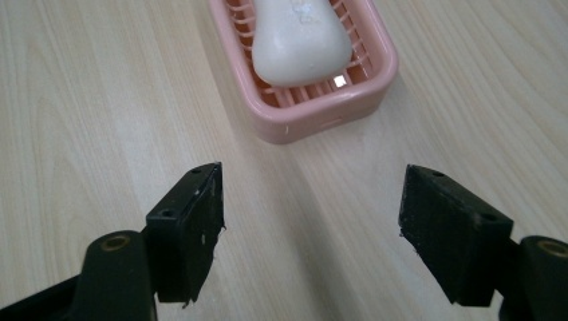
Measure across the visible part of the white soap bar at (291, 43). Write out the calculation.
Actual size: about 4.8 cm
Endpoints: (253, 43), (350, 43)
Size in the image = 350 - 253 = 97 px
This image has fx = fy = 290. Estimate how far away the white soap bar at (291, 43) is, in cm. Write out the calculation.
Distance = focal length * actual size / size in the image = 290 * 4.8 / 97 = 14.4 cm
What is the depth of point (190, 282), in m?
0.072
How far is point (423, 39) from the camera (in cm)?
19.1
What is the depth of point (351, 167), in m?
0.172
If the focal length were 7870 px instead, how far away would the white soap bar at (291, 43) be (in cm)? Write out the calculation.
Distance = focal length * actual size / size in the image = 7870 * 4.8 / 97 = 389.4 cm
